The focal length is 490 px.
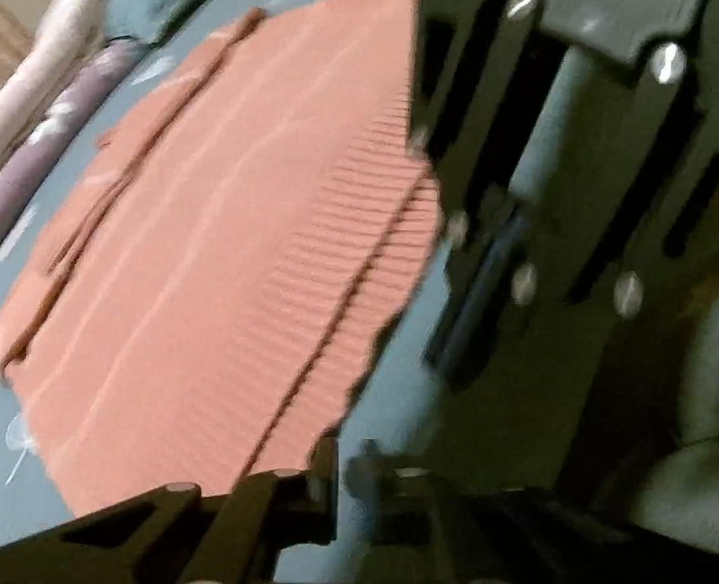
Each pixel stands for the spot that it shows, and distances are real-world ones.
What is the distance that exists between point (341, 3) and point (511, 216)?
385 mm

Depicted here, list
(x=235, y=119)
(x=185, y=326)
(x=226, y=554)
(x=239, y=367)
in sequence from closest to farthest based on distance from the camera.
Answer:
(x=226, y=554) < (x=239, y=367) < (x=185, y=326) < (x=235, y=119)

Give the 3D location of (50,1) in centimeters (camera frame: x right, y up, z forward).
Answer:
(-161.4, 160.4, 186.4)

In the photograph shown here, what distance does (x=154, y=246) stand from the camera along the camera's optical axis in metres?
0.317

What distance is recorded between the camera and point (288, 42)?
1.318 ft

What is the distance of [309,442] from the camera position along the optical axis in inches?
6.90

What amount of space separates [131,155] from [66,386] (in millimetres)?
270

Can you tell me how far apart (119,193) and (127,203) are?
49mm

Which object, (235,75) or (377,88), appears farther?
(235,75)

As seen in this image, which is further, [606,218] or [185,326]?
[185,326]

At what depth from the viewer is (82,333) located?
31.3 cm

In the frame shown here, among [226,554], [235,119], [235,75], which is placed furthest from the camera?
[235,75]

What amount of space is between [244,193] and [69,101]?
0.880m

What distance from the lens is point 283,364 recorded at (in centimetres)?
19.8

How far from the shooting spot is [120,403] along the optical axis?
240mm

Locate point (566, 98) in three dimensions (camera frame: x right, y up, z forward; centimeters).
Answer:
(9.5, 9.1, 19.9)

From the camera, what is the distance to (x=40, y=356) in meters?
0.341

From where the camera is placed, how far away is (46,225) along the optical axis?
0.562 meters

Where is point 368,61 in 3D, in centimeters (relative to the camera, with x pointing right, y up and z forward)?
(0.6, 15.7, 30.5)

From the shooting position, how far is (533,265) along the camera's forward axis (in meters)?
0.099

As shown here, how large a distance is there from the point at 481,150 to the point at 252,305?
0.489ft

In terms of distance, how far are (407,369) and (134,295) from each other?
0.205 metres

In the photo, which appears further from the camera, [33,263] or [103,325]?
[33,263]
